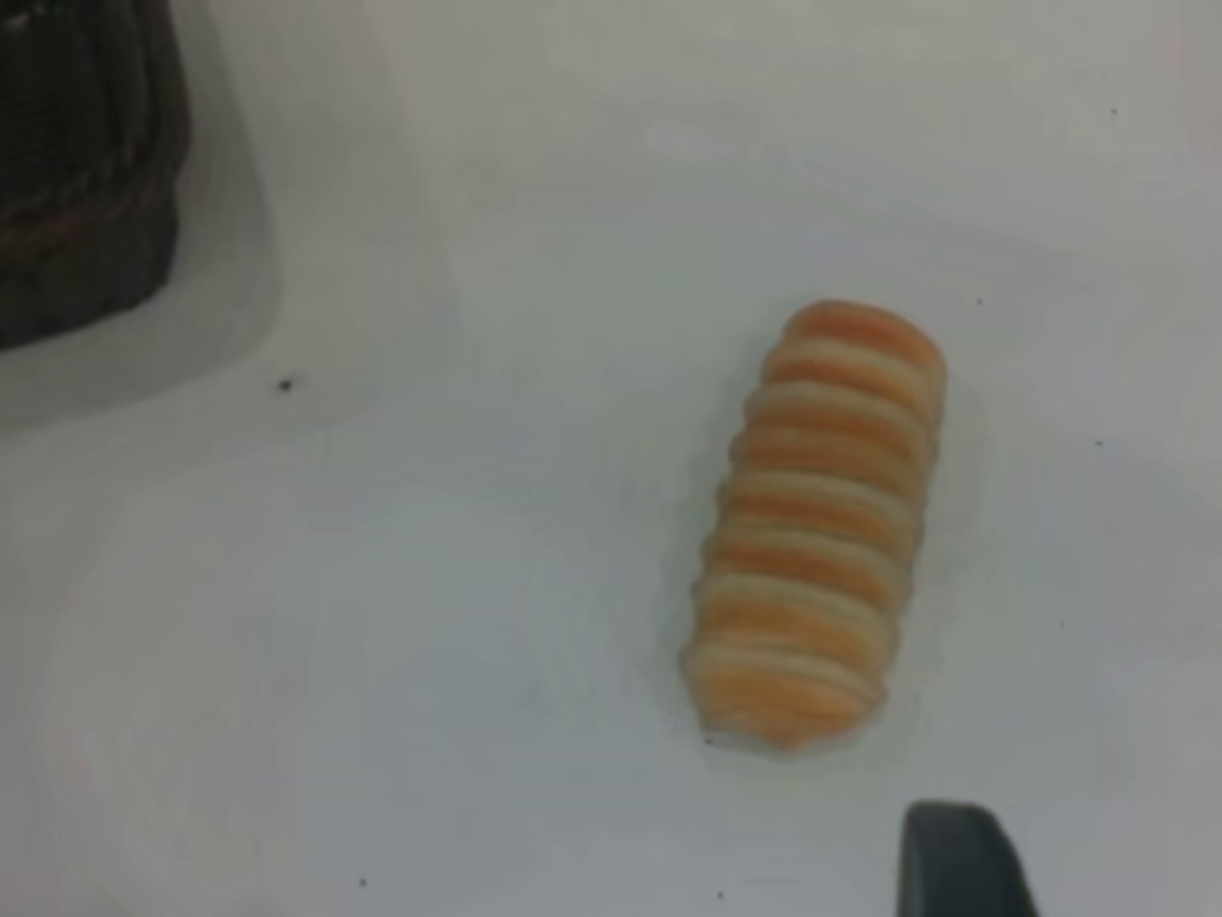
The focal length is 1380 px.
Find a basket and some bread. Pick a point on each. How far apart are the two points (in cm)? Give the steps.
Basket: pixel (55, 96), depth ≈ 44.2 cm
Bread: pixel (815, 540), depth ≈ 40.3 cm
Difference in the image plane ≈ 27.5 cm
Depth difference = 44.2 - 40.3 = 3.9 cm
Distance = √(difference in the image plane² + depth difference²) = √(27.5² + 3.9²) = 27.8 cm
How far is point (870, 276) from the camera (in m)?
0.486
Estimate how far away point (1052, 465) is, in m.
0.458
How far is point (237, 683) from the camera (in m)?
0.435
